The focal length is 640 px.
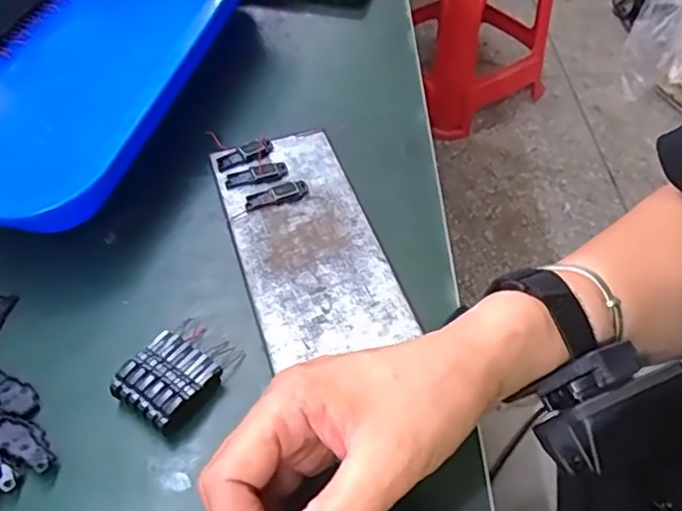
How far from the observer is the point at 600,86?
1.623m

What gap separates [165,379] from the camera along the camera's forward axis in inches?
12.01

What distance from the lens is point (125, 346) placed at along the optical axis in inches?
13.22

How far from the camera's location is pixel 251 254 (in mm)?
366

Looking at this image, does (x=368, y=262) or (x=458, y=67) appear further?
(x=458, y=67)

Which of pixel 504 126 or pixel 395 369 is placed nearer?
pixel 395 369

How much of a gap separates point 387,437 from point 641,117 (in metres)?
1.536

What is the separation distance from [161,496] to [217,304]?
0.348 ft

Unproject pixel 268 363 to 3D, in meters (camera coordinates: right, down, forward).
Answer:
(-0.037, 0.056, 0.326)

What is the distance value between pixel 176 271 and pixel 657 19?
164.3 centimetres

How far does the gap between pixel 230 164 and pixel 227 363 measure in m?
0.144

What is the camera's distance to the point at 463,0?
1.290 metres

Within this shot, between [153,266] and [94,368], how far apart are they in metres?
0.071

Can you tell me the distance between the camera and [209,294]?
1.170 feet

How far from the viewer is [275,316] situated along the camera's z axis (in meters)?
0.338

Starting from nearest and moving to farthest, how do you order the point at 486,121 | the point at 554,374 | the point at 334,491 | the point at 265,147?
the point at 334,491 < the point at 554,374 < the point at 265,147 < the point at 486,121

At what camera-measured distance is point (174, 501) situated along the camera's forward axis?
0.283 metres

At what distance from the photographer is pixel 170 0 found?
667 millimetres

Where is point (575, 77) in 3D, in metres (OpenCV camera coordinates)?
(0.601, -0.459, 1.650)

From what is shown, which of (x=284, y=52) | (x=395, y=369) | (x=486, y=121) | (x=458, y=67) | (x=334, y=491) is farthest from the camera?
(x=486, y=121)

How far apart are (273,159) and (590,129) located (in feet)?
4.220

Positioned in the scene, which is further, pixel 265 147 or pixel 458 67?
pixel 458 67

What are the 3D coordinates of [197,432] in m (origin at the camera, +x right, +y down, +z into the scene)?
(-0.069, 0.086, 0.306)
